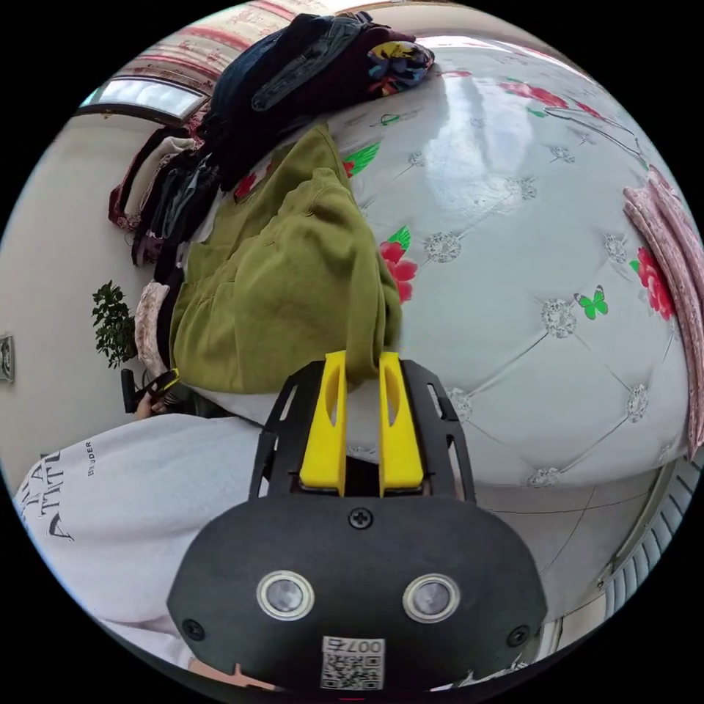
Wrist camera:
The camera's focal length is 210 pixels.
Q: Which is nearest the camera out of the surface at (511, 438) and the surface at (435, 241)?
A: surface at (511, 438)
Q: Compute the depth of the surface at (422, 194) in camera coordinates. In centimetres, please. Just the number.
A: 18.8
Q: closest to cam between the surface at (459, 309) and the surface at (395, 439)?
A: surface at (395, 439)
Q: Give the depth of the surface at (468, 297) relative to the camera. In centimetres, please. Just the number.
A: 16.7
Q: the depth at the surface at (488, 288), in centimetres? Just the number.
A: 15.8
